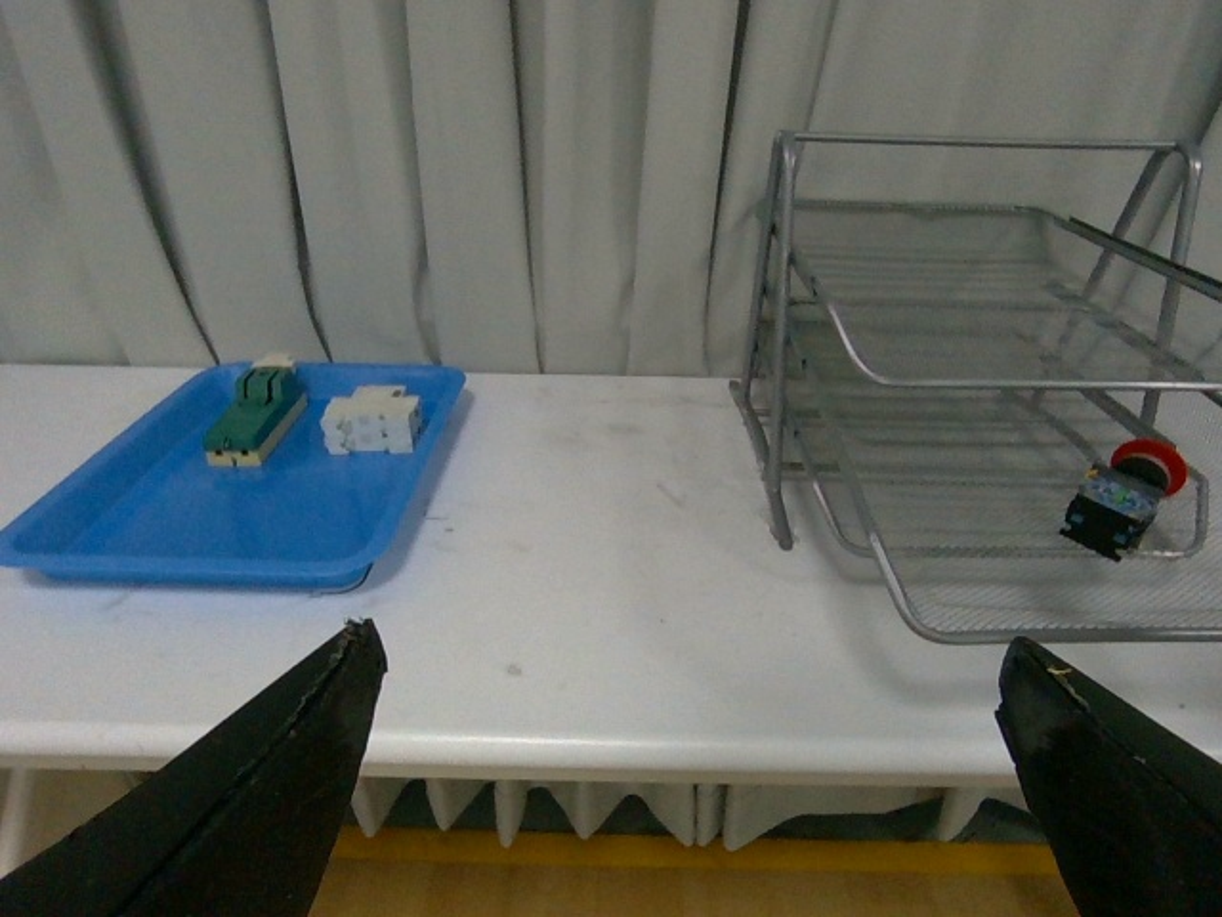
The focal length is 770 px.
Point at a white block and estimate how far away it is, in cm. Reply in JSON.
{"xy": [367, 417], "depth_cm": 64.7}
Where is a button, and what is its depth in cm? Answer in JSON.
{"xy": [1127, 503], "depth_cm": 39.3}
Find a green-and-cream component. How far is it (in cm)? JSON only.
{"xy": [256, 409], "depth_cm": 67.0}
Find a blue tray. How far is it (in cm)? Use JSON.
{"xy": [170, 518], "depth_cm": 56.8}
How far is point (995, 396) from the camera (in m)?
0.760
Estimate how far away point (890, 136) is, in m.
0.585
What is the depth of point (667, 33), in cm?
58.2
